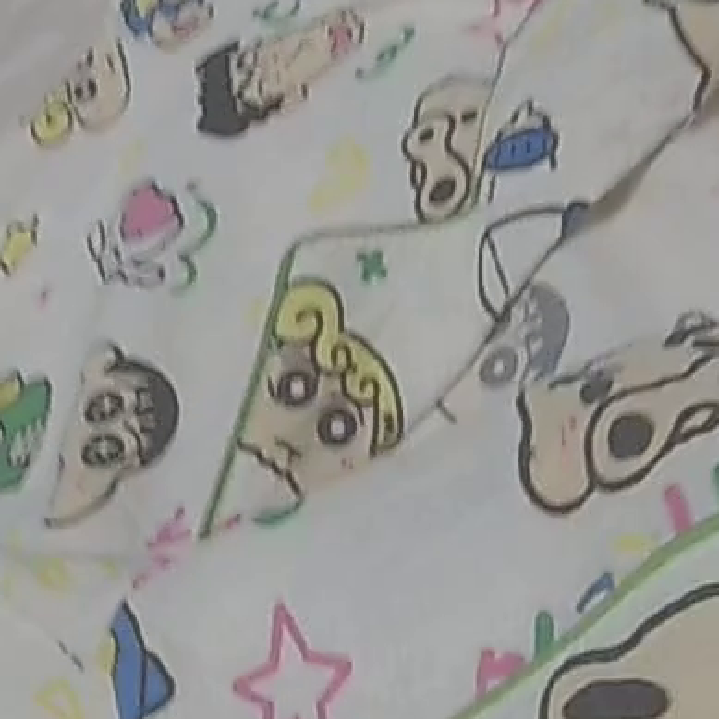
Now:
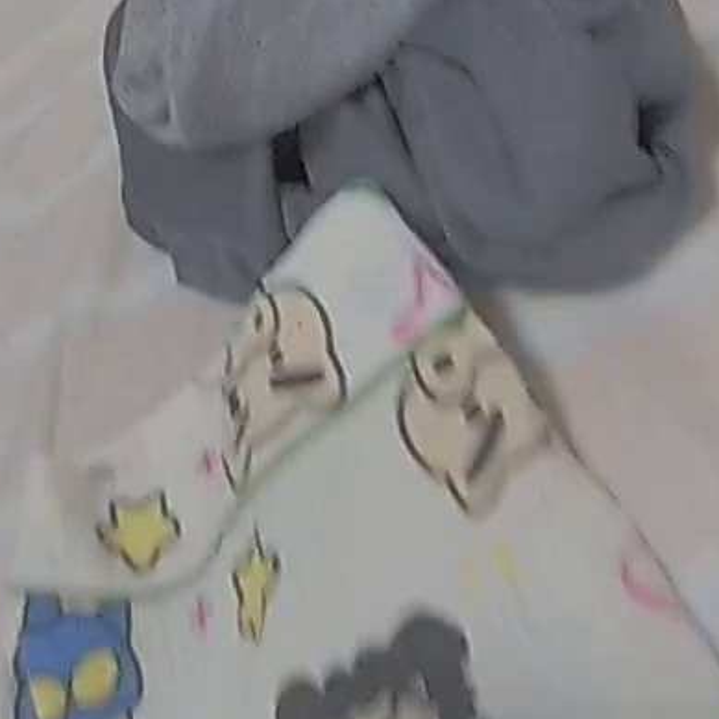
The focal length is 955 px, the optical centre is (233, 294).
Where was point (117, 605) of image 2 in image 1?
out of view
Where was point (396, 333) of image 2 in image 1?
out of view
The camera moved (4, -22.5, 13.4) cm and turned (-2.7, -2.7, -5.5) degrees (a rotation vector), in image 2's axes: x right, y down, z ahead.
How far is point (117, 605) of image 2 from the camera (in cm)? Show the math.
Match in image 1: out of view, so can't triangulate
Depth ≈ 23.0 cm
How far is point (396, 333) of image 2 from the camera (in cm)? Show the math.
Match in image 1: out of view, so can't triangulate
Depth ≈ 20.4 cm
